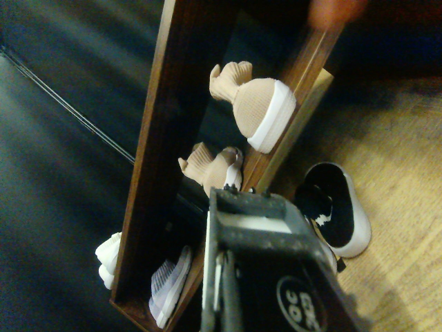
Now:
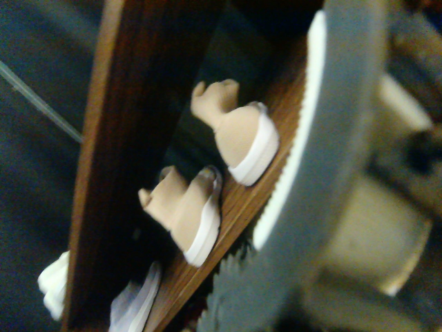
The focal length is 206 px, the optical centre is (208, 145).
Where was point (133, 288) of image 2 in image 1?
[169, 264]
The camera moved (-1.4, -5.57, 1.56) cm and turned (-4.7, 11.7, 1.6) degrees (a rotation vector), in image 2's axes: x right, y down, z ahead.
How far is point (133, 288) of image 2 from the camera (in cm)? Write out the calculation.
Match in image 1: (169, 264)
Lens distortion: small
Without the rotation = (169, 264) rotated by (4.7, -11.7, -1.6) degrees = (129, 250)
Disparity in y = 250 − 288 = -38 px
Pixels from centre = 250 − 145 = 105 px
Depth = (focal length × move down − pixels from centre × move ahead) ÷ disparity = (206 × (-5.57) − 105 × 1.56) ÷ (-38) = (-1147.42 − 163.8) ÷ (-38) = -1311.22 ÷ (-38) = 34.5 cm
